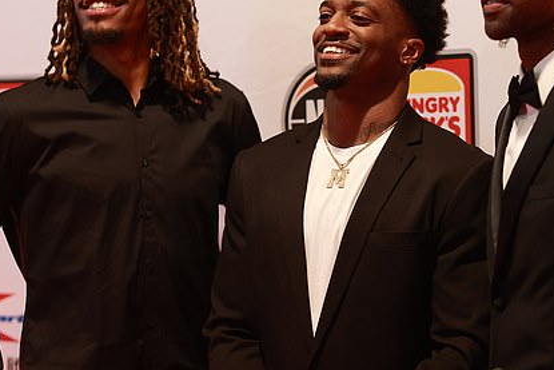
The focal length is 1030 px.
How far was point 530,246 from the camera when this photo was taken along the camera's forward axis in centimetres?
193

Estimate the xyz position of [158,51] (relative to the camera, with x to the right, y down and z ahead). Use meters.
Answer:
(-0.32, -0.36, 2.82)

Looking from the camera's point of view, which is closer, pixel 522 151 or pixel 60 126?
pixel 522 151

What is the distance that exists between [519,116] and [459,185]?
248 millimetres

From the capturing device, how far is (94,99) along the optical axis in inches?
108

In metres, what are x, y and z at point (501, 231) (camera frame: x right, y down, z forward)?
(0.44, 0.09, 2.00)

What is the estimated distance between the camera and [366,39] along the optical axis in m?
2.50

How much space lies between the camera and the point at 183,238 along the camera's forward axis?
2682 mm

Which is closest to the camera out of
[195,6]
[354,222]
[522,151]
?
[522,151]

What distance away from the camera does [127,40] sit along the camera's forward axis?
281cm

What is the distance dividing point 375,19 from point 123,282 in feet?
3.01

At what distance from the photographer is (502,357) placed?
6.62 ft

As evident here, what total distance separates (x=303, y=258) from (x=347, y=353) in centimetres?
24

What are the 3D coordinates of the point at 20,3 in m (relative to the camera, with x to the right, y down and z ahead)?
(-0.90, -0.64, 3.66)

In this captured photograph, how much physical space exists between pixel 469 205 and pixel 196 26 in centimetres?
106

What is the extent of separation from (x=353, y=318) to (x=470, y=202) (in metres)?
0.37

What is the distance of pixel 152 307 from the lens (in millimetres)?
2654

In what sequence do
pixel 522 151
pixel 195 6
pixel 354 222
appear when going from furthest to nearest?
pixel 195 6, pixel 354 222, pixel 522 151

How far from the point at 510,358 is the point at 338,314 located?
0.46 m

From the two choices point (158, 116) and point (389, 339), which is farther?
point (158, 116)

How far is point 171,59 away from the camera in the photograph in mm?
2815

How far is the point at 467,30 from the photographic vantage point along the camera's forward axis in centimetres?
313

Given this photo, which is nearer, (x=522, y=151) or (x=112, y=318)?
(x=522, y=151)
